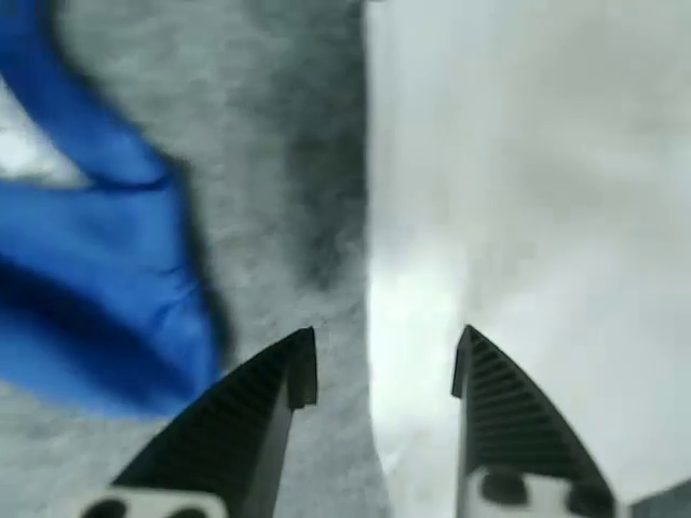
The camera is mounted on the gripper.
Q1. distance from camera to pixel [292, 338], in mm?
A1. 121 mm.

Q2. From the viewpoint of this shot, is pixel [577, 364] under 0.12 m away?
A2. No.

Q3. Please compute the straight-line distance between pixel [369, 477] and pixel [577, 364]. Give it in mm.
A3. 78 mm.

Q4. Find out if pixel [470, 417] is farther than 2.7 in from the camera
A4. Yes.

